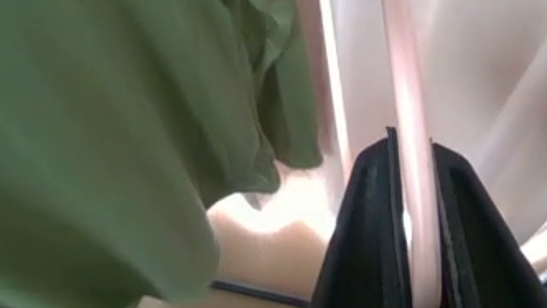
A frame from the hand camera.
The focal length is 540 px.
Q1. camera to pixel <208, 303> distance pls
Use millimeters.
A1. About 1046 mm from the camera.

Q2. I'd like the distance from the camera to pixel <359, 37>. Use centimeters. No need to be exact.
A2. 60 cm from the camera.

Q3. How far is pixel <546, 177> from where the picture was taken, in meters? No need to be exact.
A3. I'd say 0.76 m.

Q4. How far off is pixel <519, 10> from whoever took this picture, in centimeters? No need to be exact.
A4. Maybe 49 cm.

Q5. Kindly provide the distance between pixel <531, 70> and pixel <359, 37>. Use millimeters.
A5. 195 mm or so.

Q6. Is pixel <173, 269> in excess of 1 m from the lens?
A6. no

